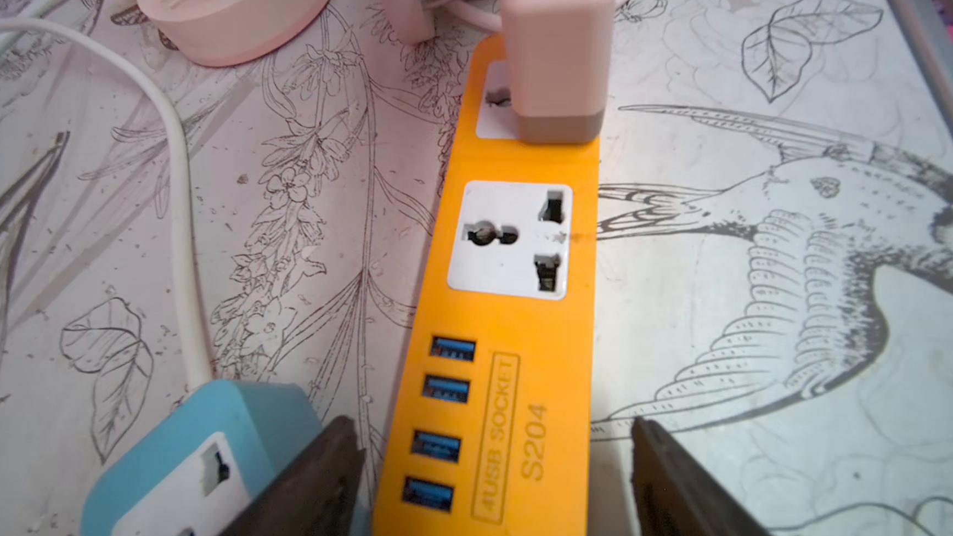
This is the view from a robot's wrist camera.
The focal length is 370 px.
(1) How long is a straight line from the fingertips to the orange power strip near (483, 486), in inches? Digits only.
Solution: 0.5
